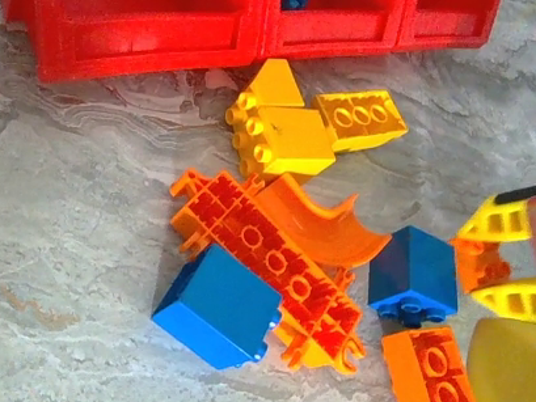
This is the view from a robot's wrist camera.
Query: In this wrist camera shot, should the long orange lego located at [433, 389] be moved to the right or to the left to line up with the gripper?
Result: left
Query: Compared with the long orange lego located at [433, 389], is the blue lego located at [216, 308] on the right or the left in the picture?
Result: left
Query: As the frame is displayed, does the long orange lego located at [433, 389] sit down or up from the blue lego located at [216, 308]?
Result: down
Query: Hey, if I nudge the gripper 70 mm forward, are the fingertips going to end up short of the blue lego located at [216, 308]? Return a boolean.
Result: true
